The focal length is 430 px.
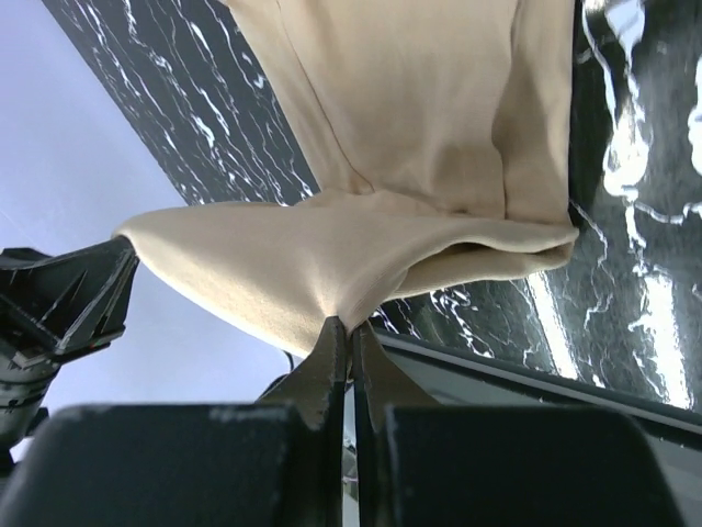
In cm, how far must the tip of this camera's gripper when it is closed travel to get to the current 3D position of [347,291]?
1.3

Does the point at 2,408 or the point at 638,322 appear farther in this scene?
the point at 2,408

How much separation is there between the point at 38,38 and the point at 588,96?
2.462ft

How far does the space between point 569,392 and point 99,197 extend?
0.72 meters

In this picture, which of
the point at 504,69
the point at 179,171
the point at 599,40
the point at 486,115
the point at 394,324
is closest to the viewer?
the point at 599,40

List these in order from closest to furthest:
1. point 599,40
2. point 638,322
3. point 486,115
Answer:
point 599,40 → point 486,115 → point 638,322

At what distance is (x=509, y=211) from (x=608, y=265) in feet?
0.22

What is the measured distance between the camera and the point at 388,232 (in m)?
0.17

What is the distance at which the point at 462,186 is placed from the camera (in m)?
0.28

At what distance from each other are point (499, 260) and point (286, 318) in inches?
4.94

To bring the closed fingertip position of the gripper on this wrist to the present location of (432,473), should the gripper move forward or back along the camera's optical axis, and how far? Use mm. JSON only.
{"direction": "back", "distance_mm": 113}

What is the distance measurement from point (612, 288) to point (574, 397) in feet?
0.45

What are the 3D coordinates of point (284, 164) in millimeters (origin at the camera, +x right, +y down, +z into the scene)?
(-71, -105, 433)

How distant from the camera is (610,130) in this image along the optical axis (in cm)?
20.8

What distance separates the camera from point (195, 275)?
215 millimetres

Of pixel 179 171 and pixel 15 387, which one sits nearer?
pixel 15 387

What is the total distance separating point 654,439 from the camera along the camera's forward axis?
3.2cm

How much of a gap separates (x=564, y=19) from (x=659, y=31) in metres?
0.04

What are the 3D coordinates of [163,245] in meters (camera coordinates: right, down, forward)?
(-0.107, -0.013, 0.239)

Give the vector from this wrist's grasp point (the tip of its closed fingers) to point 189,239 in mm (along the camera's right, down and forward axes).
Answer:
(-87, -35, 80)

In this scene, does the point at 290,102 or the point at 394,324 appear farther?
the point at 394,324

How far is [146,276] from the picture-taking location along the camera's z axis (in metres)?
0.75

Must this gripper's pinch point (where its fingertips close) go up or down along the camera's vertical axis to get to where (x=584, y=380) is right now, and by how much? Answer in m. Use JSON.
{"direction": "down", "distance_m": 0.070}

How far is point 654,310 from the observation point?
0.26m

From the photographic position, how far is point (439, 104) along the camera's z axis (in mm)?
254

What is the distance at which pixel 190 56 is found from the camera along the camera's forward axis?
42.0cm

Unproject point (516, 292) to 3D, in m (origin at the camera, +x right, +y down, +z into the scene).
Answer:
(0.123, 0.019, 0.328)
